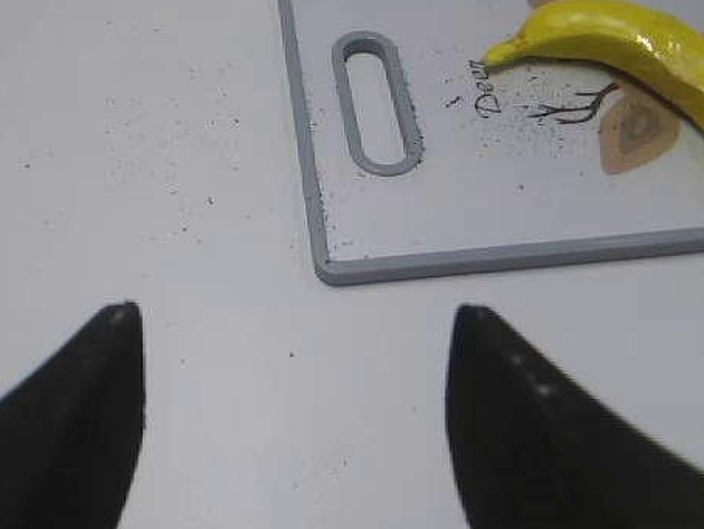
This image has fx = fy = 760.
1. Would the hand remain short of the board at x=317, y=214 following a 60 cm forward move along its axis?
No.
2. Going 18 cm along the direction the fingers point: short of the banana at x=650, y=59 still?
Yes.
3. In this picture, the board at x=317, y=214 is left of the gripper or right?
Easy: right.
4. Need the left-right offset of the banana at x=650, y=59 wrt the fingertips.
Roughly 19.9 cm right.
